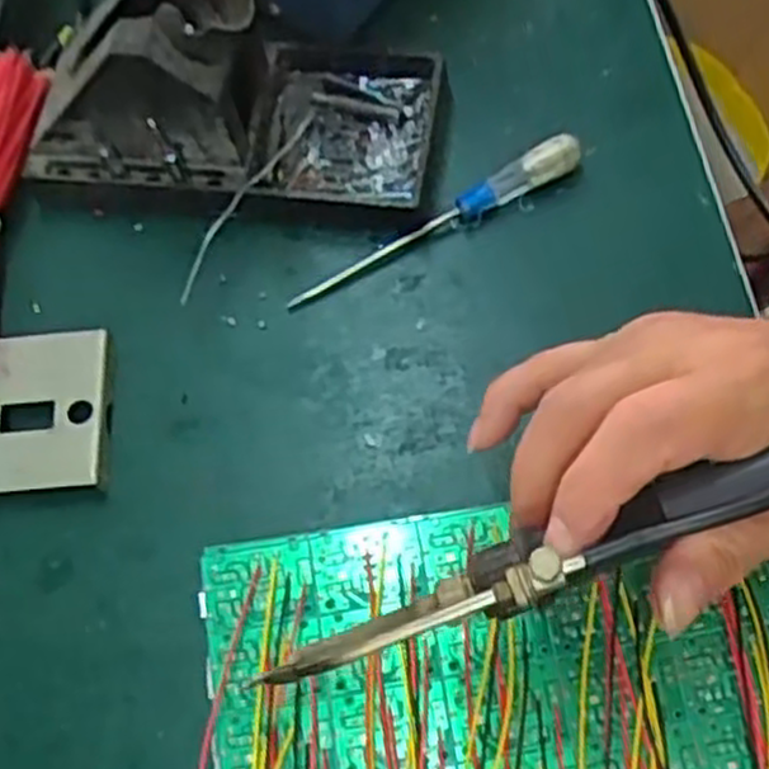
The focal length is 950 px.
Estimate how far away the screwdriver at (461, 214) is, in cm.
36.9
